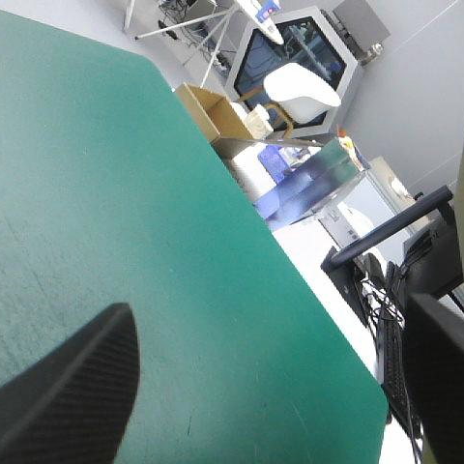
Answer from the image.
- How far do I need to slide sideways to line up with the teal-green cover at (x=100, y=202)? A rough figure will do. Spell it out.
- Left: seventeen centimetres
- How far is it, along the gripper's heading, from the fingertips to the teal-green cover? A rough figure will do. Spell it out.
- Thirty-eight centimetres
